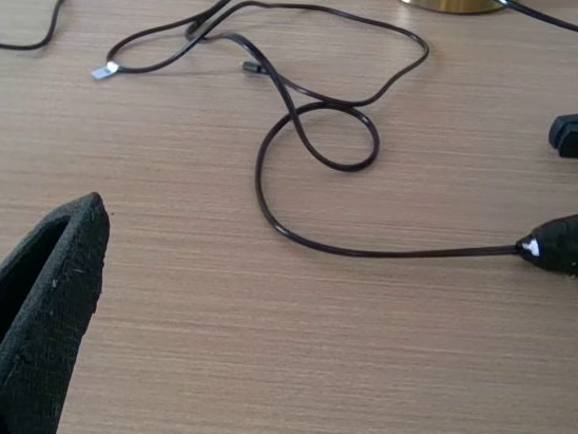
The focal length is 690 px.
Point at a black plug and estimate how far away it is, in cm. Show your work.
Pixel: (566, 247)
Edges: (567, 217), (567, 274)
Span in pixels = 274 - 217 = 57 px
Actual span: about 3.0 cm
Depth = focal length * actual span / span in pixels = 690 * 3.0 / 57 = 36.3 cm
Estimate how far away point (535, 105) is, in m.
0.47
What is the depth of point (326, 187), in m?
0.41
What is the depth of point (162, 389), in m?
0.32
